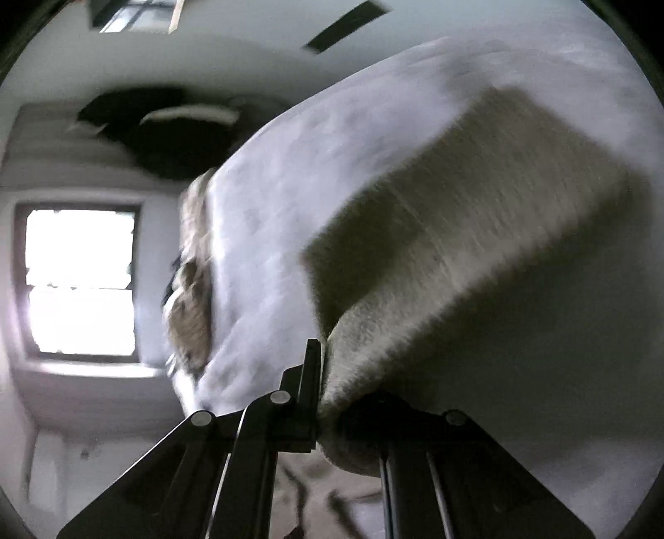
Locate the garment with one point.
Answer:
(456, 228)

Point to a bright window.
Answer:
(79, 282)

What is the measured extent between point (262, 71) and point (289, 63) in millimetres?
163

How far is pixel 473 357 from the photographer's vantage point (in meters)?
0.104

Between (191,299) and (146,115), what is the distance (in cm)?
133.8

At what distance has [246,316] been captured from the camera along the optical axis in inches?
13.47

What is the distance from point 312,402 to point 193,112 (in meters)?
1.616

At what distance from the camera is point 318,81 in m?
1.034

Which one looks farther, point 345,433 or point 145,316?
point 145,316

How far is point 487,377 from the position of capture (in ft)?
0.320

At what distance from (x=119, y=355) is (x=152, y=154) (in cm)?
160.2

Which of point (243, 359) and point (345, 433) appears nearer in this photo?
point (345, 433)

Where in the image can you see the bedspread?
(290,186)

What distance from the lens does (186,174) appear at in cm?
131.9

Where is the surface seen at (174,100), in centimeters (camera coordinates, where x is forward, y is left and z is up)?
(104.9, 92.3, 109.5)

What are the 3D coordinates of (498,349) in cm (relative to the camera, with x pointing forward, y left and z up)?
(9.6, -8.1, -3.2)

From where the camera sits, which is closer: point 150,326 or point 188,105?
point 188,105

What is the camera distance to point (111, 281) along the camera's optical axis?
1415 mm

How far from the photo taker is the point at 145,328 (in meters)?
1.607

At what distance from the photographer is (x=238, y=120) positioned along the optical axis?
1254mm
